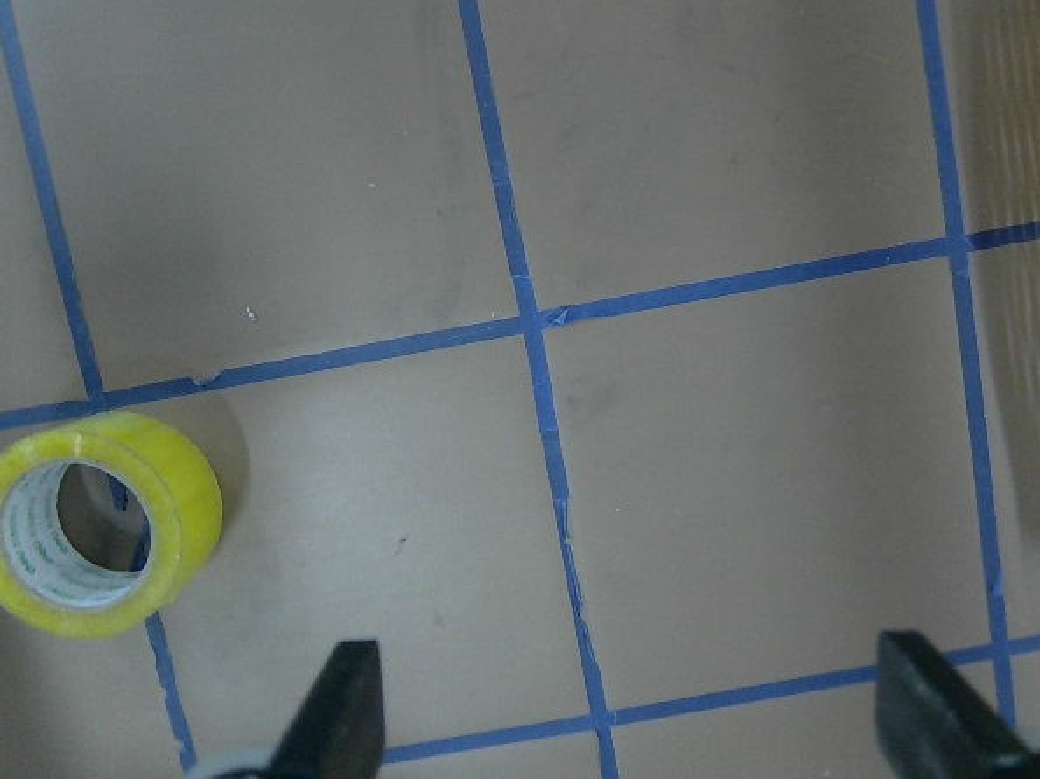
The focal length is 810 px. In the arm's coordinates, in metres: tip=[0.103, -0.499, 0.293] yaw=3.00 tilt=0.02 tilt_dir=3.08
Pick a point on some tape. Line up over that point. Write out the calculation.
Tape: pixel (67, 596)
Spot straight below the gripper: (581, 411)
Offset right in the image ≈ -0.276 m
Offset up in the image ≈ -0.088 m
Image right, in the arm's axes = (cos(yaw), sin(yaw)) = (cos(3.00), sin(3.00)) = (-0.990, 0.141)
Image up, in the arm's axes = (-sin(yaw), cos(yaw)) = (-0.141, -0.990)
Move = offset right × image right + offset up × image up = -0.276 × (-0.990, 0.141) + (-0.088) × (-0.141, -0.990) = (0.286, 0.048) m
Goal = tip + move = (0.103, -0.499) + (0.286, 0.048) = (0.389, -0.451) m
Length of the move = √(0.286² + 0.048²) = 0.290 m
Lined up to begin with (within 0.02 m)? 0.290 ≥ 0.02, so no
